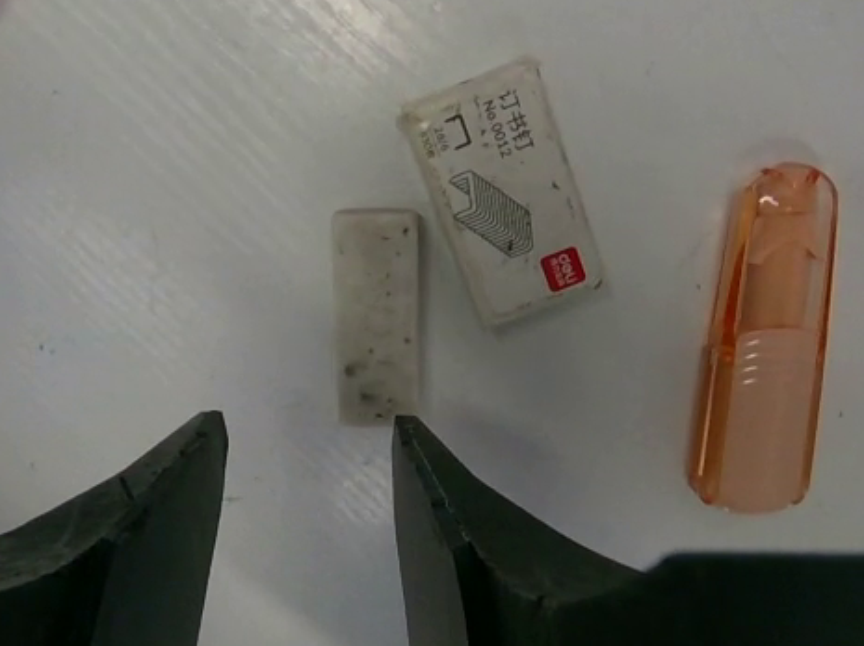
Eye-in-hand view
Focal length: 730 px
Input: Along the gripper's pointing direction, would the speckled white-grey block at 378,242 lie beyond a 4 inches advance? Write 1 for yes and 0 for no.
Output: 0
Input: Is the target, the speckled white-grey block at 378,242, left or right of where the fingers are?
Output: Right
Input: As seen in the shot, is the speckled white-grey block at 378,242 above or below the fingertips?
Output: Above
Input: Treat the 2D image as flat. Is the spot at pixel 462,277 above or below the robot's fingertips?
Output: Above
